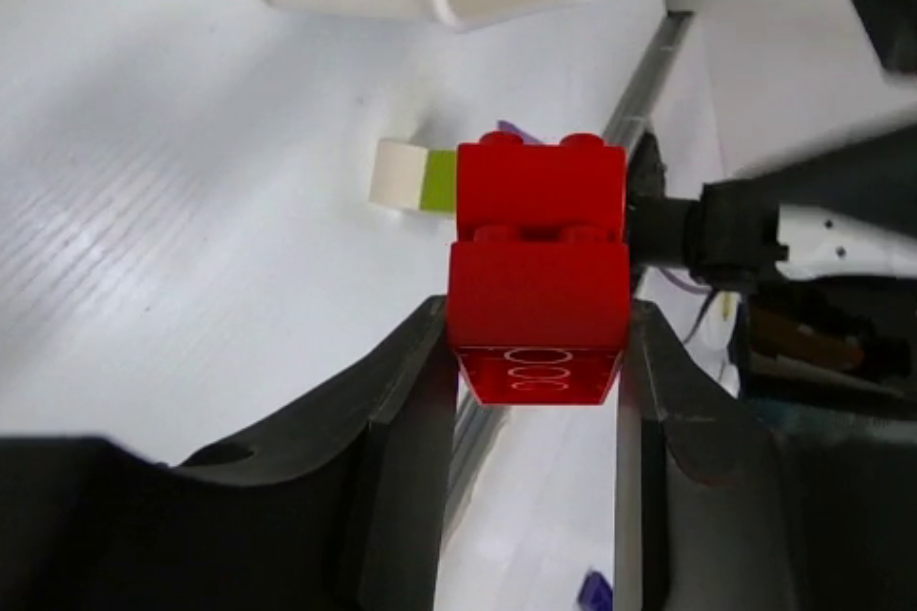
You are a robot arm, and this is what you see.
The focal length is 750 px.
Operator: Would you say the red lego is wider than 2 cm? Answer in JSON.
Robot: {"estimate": true}
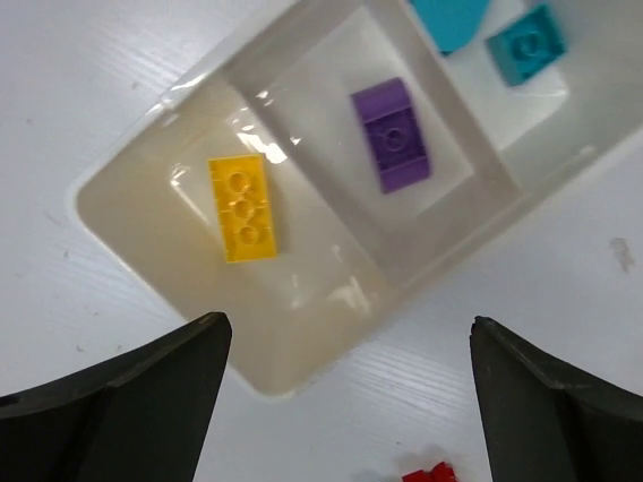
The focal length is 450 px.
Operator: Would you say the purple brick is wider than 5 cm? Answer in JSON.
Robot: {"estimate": false}
